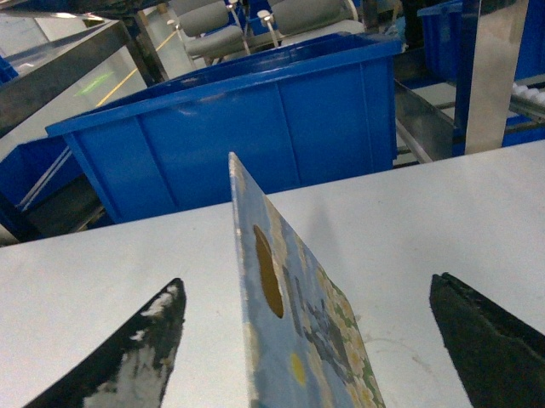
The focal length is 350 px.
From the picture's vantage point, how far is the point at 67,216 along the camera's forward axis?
2.112ft

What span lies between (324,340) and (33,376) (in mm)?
287

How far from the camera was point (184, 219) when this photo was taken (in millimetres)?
414

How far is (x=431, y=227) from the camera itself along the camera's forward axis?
1.023 feet

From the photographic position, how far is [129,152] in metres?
0.476

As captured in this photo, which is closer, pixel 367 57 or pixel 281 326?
pixel 281 326

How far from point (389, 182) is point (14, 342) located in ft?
1.367

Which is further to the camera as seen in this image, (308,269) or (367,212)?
(367,212)

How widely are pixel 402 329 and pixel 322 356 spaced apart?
0.381ft

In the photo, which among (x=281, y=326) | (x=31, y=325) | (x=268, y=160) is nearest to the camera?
(x=281, y=326)

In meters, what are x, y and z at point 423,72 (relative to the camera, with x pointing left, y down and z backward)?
(-0.395, -0.386, -0.952)

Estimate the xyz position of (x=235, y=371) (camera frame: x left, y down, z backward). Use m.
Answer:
(0.034, 0.120, -0.252)

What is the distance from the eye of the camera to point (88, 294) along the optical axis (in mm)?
366

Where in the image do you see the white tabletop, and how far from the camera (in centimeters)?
(426,220), 31.9 centimeters

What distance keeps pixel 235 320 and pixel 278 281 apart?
161 millimetres

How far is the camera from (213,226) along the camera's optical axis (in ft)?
1.289

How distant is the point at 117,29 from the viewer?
937 millimetres

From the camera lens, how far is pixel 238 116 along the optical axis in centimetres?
43.3
